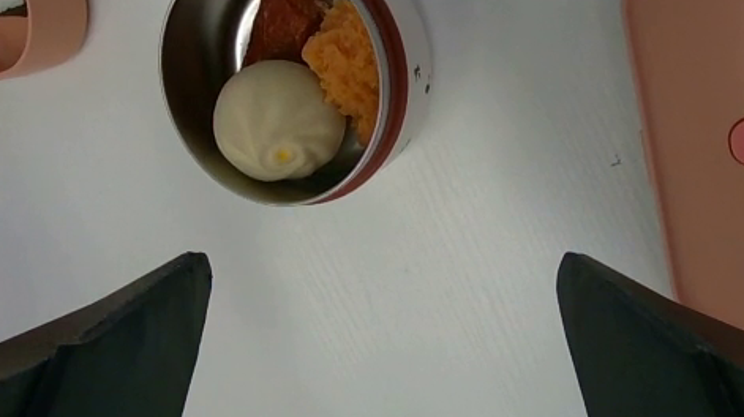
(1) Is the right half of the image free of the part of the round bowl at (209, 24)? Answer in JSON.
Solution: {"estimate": "yes"}
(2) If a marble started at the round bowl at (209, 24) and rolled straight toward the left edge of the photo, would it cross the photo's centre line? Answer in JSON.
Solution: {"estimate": "no"}
